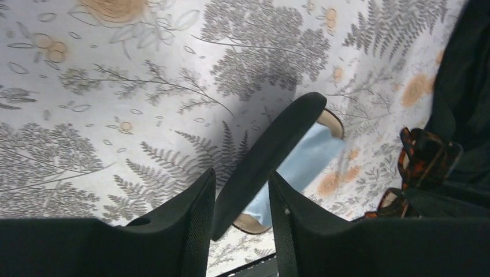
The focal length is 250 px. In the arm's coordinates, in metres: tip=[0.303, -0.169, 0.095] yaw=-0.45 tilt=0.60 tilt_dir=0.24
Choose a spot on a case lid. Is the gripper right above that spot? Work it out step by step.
Case lid: pixel (266, 150)
Going straight down, the gripper lands at: (197, 119)
Gap right in the image ≈ 0.040 m
Gap up in the image ≈ -0.015 m
Image right, in the arm's axes = (cos(yaw), sin(yaw)) = (cos(-0.45), sin(-0.45)) = (0.900, -0.435)
Image up, in the arm's axes = (-sin(yaw), cos(yaw)) = (0.435, 0.900)
Move = gap right × image right + gap up × image up = 0.040 × (0.900, -0.435) + (-0.015) × (0.435, 0.900) = (0.029, -0.031) m
Target = tip + move = (0.303, -0.169) + (0.029, -0.031) = (0.332, -0.200) m
Length of the move = √(0.029² + (-0.031)²) = 0.042 m
Lined up (within 0.02 m)? 0.042 ≥ 0.02, so no
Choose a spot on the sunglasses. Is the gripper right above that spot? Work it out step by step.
Sunglasses: pixel (424, 153)
Going straight down, the gripper lands at: (197, 119)
Gap right in the image ≈ 0.186 m
Gap up in the image ≈ -0.032 m
Image right, in the arm's axes = (cos(yaw), sin(yaw)) = (cos(-0.45), sin(-0.45)) = (0.900, -0.435)
Image up, in the arm's axes = (-sin(yaw), cos(yaw)) = (0.435, 0.900)
Move = gap right × image right + gap up × image up = 0.186 × (0.900, -0.435) + (-0.032) × (0.435, 0.900) = (0.153, -0.110) m
Target = tip + move = (0.303, -0.169) + (0.153, -0.110) = (0.456, -0.279) m
Length of the move = √(0.153² + (-0.110)²) = 0.188 m
Lined up (within 0.02 m)? 0.188 ≥ 0.02, so no
